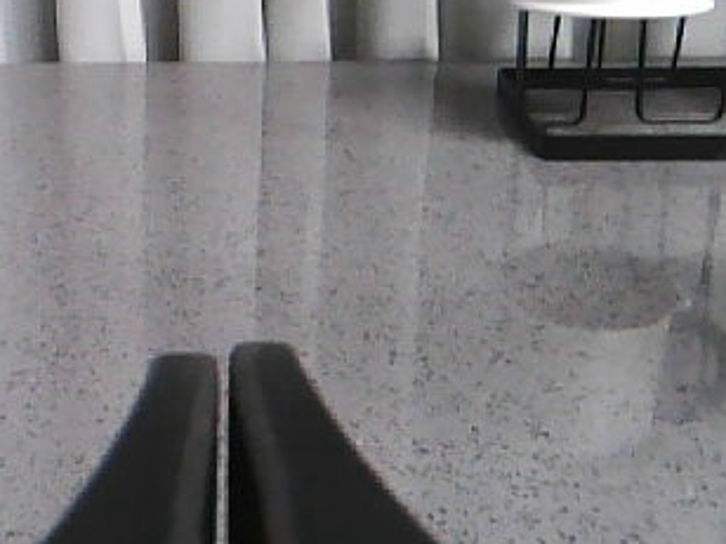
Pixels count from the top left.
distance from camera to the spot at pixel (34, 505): 32.2 cm
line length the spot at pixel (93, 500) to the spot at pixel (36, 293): 36.7 cm
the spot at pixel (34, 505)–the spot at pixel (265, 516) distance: 25.4 cm
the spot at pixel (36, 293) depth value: 43.8 cm
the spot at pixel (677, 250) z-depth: 49.6 cm
